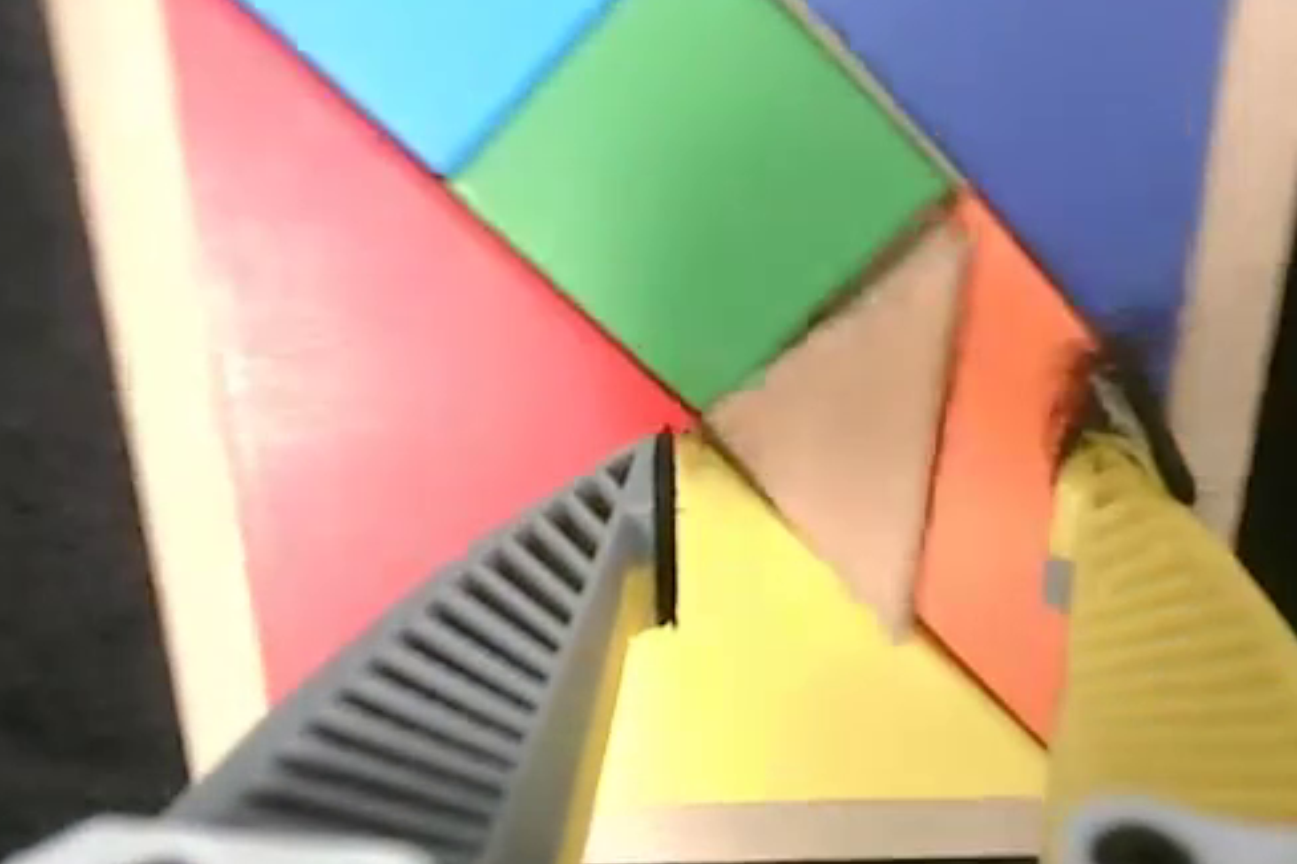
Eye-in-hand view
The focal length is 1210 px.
Question: To grab the light blue triangle at [431, 14] from the side while staying clear of the green square, approach from its right or left side, camera's view?
Answer: left

Question: A crop window is centered on the green square. To re-center it on the light blue triangle at [431, 14], which way should it slide, right or left?
Answer: left

Question: Suppose the picture is rotated 270 degrees clockwise. Is the red triangle at [413, 386] then in the bottom or top half?
Answer: bottom

Question: If a spotlight crossed the photo starting at the right edge, would it light the red triangle at [413, 386] after or before lighting the centre?
Answer: after

